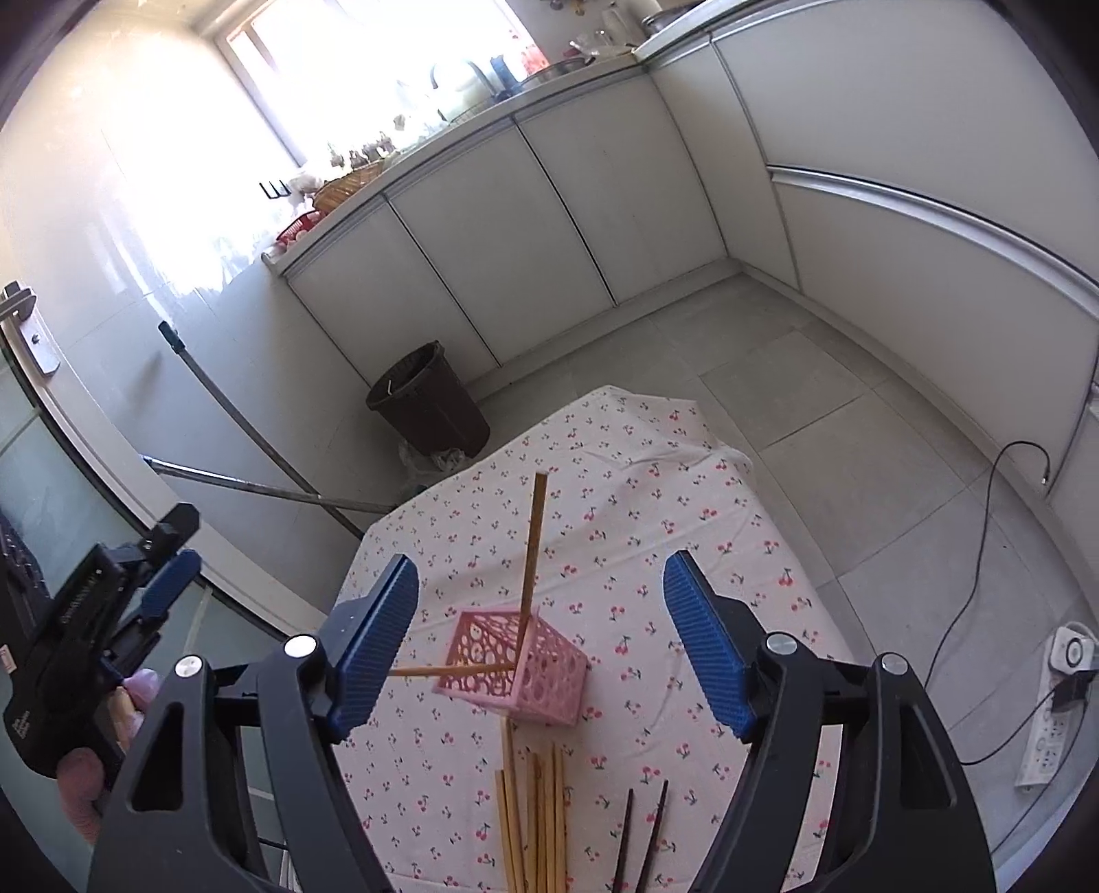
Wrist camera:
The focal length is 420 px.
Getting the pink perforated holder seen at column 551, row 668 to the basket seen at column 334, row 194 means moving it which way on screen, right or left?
left
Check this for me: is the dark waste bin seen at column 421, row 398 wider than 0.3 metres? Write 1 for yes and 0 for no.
0
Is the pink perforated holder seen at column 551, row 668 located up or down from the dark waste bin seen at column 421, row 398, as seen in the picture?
down
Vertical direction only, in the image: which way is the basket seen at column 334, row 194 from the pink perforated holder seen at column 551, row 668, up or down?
up
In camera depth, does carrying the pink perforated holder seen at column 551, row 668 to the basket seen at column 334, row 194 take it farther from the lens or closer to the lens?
farther
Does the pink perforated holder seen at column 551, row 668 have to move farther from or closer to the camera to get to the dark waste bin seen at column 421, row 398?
farther
